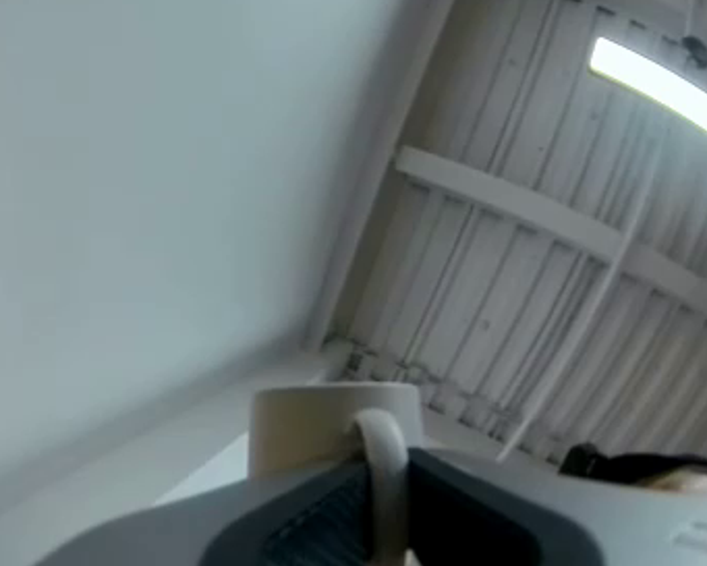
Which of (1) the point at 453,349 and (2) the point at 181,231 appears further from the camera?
(1) the point at 453,349

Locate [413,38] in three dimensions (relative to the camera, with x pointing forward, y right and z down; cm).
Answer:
(149.7, 32.0, -139.0)

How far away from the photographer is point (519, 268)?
176.4 cm

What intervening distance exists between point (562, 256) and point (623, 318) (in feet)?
1.854

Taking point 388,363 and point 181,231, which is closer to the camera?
point 181,231

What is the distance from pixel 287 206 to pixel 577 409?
2.147 metres

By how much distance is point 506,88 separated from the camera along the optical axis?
1651 mm

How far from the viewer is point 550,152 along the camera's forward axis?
1.610 meters

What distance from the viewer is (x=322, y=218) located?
154.6 cm

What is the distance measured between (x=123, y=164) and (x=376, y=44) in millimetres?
1224

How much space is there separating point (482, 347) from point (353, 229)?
1118mm

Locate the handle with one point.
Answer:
(382,486)

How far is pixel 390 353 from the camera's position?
2148 millimetres

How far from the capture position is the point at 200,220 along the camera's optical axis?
90.9cm

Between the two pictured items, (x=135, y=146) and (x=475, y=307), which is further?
(x=475, y=307)

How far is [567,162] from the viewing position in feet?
5.183

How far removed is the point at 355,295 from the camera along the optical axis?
7.079 feet

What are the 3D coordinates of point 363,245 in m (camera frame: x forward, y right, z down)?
(1.821, 0.061, -0.220)
